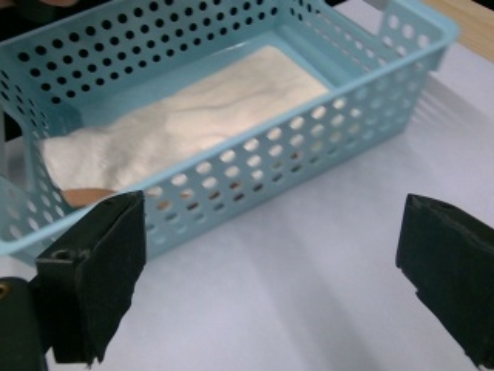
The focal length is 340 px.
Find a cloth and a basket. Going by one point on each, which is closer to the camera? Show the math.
Cloth: pixel (99, 158), depth ≈ 26.7 cm
Basket: pixel (115, 50), depth ≈ 31.8 cm
Comparison: 26.7 < 31.8
Closer: cloth
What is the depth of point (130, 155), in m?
0.273
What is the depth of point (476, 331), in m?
0.070
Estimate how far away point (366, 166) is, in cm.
25.6
